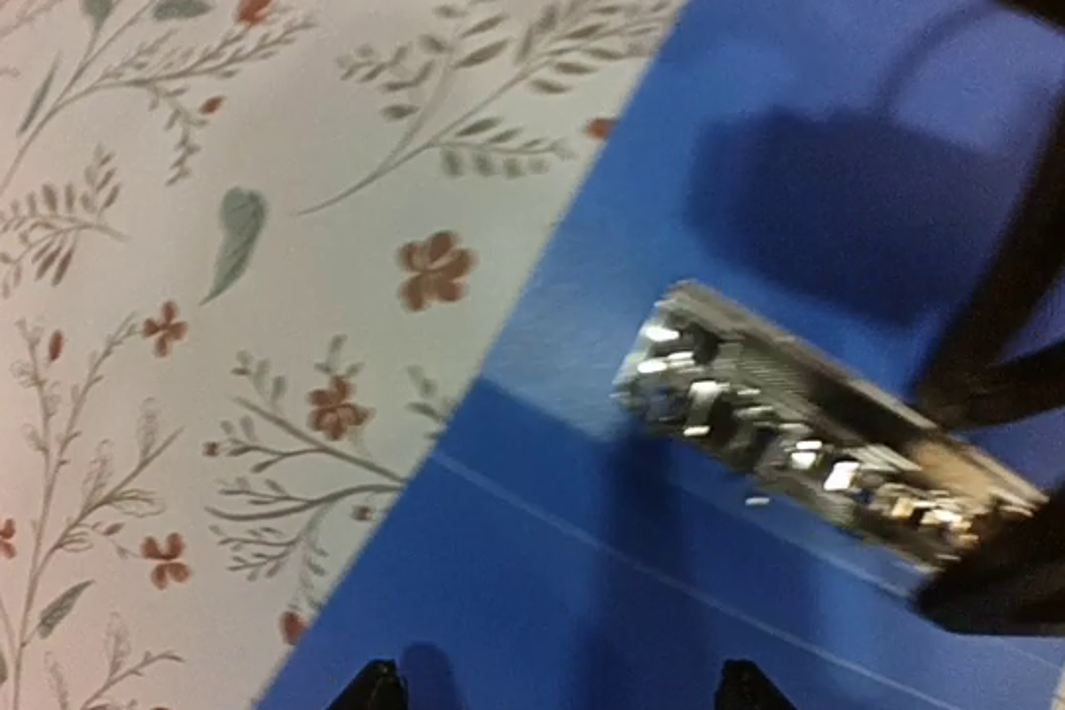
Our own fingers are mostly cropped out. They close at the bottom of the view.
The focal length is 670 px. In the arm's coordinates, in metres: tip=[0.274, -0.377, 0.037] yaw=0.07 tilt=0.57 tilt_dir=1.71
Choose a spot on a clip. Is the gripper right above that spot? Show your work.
Clip: pixel (803, 432)
Where the gripper would land: (569, 636)
Error right in the image ≈ 0.046 m
Error up in the image ≈ 0.042 m
Image right, in the arm's axes = (cos(yaw), sin(yaw)) = (cos(0.07), sin(0.07)) = (0.998, 0.070)
Image up, in the arm's axes = (-sin(yaw), cos(yaw)) = (-0.070, 0.998)
Move = error right × image right + error up × image up = 0.046 × (0.998, 0.070) + 0.042 × (-0.070, 0.998) = (0.043, 0.045) m
Goal = tip + move = (0.274, -0.377) + (0.043, 0.045) = (0.317, -0.332) m
Distance to move = √(0.043² + 0.045²) = 0.062 m
Lined up (within 0.02 m)? 0.062 ≥ 0.02, so no
